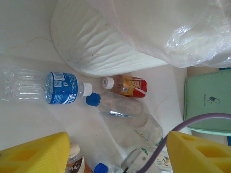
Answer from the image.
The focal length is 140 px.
Would the hand remain short of the red-labelled bottle at (126, 84) following a 20 centimetres forward move along its axis? (Y/N) Y.
Should the hand be moved left or right to match up with the red-labelled bottle at (126, 84)? Right.
